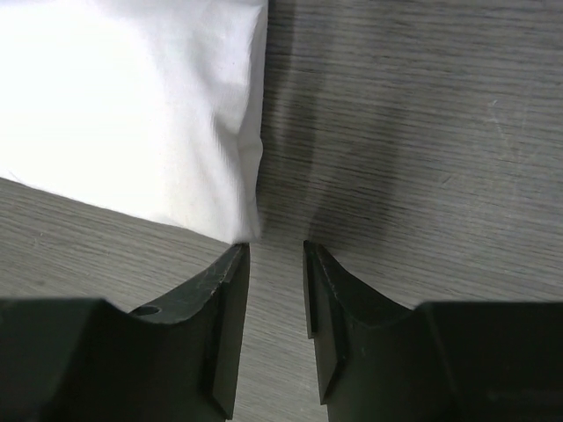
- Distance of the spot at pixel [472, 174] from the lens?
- About 0.121 meters
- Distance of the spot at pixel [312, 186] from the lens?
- About 0.142 meters
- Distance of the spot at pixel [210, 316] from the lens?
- About 0.076 meters
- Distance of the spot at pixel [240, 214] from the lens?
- About 0.127 meters
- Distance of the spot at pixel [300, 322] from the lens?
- About 0.171 meters
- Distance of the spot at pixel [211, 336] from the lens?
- About 0.075 meters
